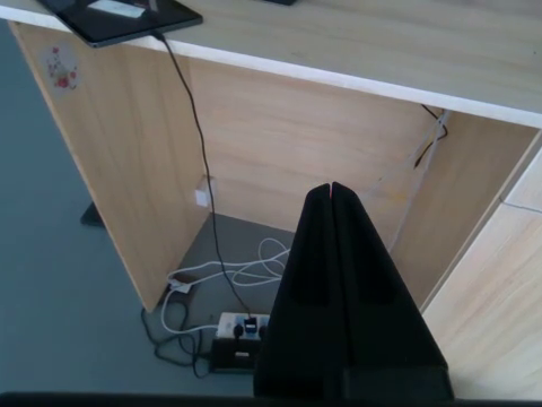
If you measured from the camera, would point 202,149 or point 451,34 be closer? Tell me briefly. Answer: Point 451,34 is nearer the lens.
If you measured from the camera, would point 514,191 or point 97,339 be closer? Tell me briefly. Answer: Point 514,191 is nearer the lens.
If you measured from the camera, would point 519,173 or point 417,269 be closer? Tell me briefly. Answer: Point 519,173 is nearer the lens.
